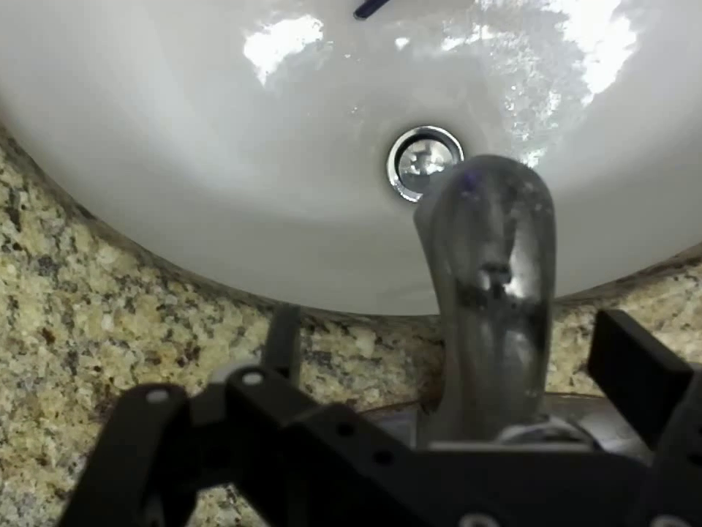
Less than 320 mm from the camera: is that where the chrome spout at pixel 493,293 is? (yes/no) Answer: Yes
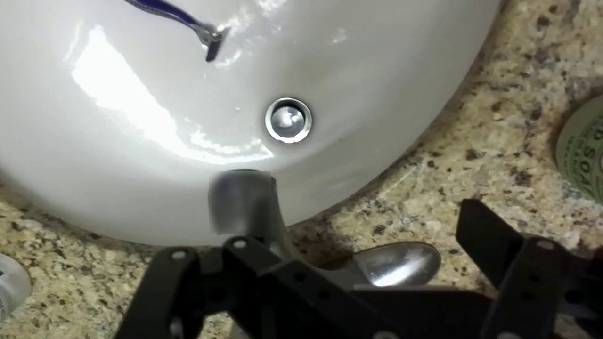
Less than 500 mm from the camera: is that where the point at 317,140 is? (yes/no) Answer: Yes
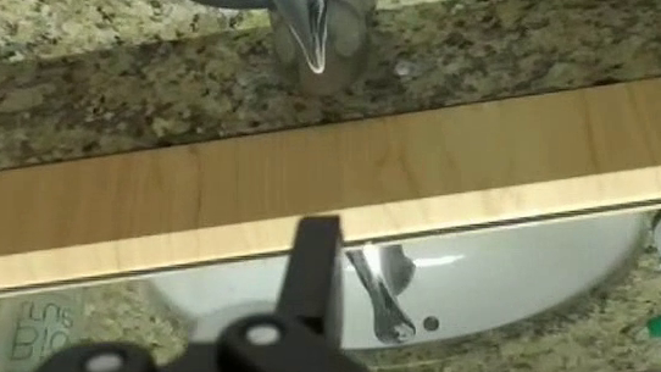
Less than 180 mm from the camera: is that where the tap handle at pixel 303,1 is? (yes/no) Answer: No
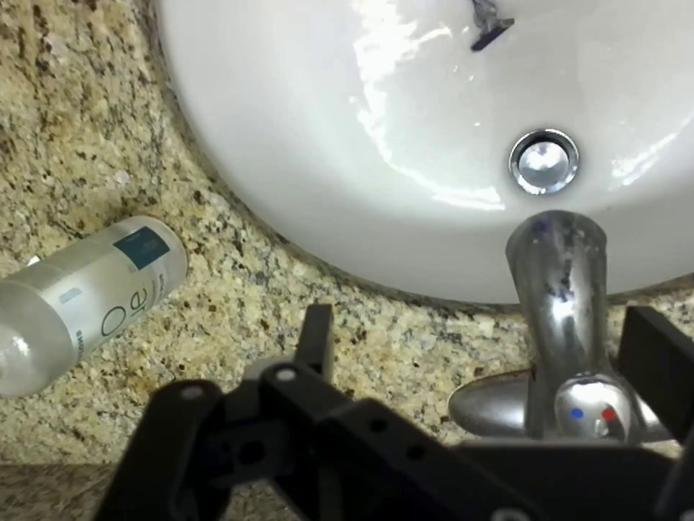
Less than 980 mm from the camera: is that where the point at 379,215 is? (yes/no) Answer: Yes
